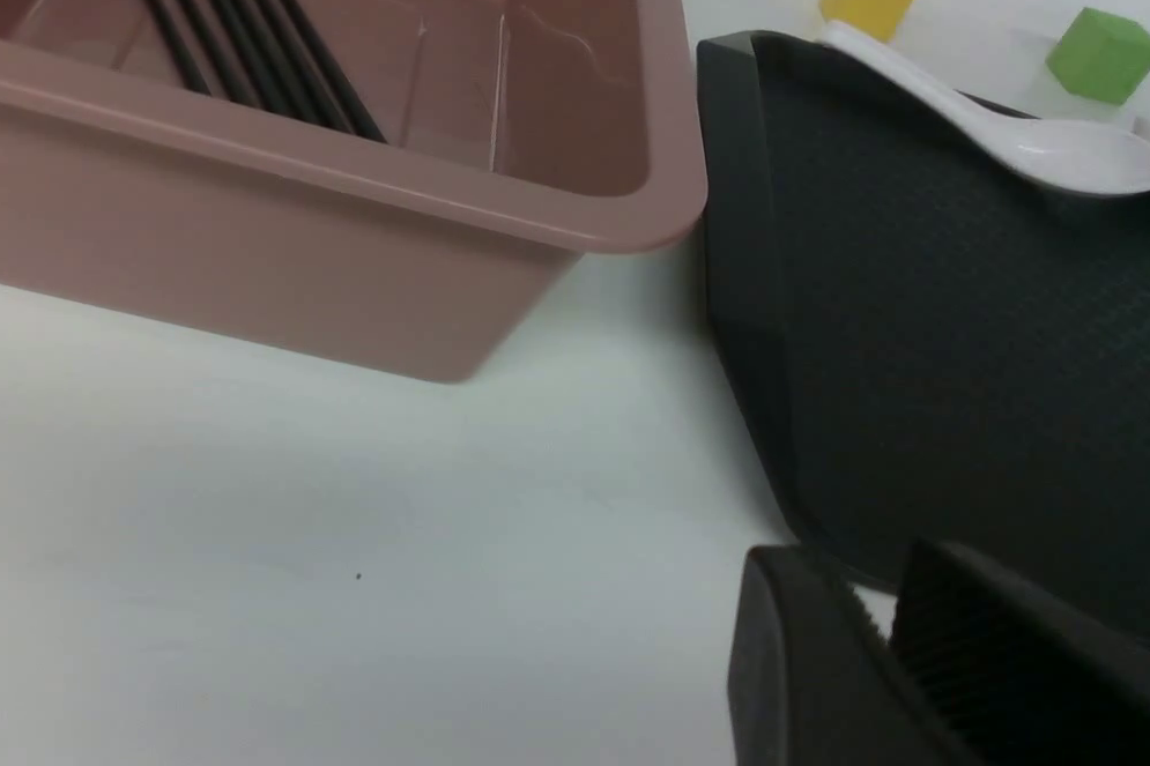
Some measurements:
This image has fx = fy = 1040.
object width the green cube (millimetres): 48
